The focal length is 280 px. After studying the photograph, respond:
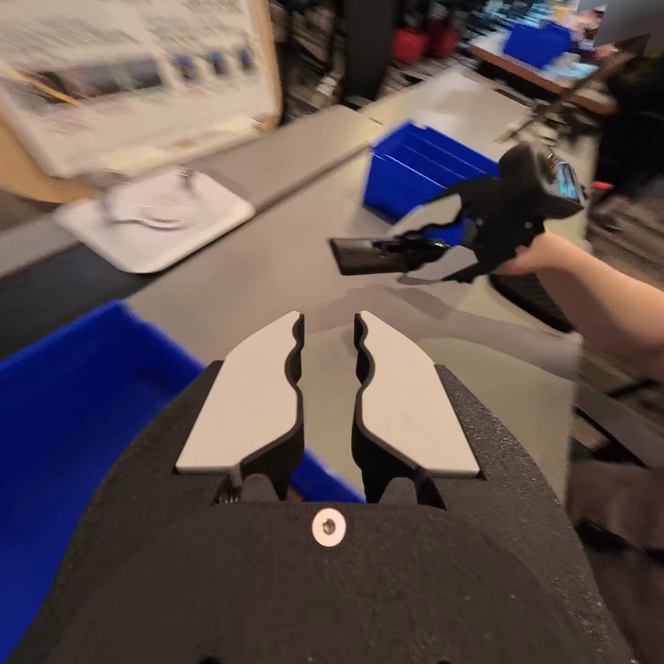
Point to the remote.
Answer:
[374, 251]

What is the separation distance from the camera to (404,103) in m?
1.006

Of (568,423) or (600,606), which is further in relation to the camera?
(568,423)

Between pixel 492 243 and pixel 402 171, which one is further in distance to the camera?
pixel 402 171

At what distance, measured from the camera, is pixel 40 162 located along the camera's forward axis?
22.4 centimetres

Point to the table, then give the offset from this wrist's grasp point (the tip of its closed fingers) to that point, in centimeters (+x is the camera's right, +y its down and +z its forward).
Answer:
(251,280), offset (-11.7, -6.8, 26.3)

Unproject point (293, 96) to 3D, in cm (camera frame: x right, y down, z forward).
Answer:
(-32.5, -200.3, 237.1)

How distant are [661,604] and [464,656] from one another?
43.7 cm

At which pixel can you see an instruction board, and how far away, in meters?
(126,82), 0.252 meters

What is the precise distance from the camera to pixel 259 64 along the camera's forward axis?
35.0cm

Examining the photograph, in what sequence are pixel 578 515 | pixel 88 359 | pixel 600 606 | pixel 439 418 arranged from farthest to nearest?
pixel 578 515 > pixel 88 359 > pixel 439 418 > pixel 600 606

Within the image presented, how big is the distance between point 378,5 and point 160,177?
1.348 meters

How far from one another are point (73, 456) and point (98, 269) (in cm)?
23.1

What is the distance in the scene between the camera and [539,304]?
0.494 meters

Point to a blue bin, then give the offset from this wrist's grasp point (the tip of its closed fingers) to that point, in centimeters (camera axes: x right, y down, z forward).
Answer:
[427, 180], offset (16.4, -25.1, 33.1)

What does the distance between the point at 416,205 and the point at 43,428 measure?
58.9 centimetres

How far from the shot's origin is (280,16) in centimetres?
337.7

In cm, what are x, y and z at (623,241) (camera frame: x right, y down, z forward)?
(245.1, -75.9, 234.6)

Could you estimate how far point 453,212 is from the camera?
30.3 cm

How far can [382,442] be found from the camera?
0.224 feet

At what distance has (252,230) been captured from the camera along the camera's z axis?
46.0cm
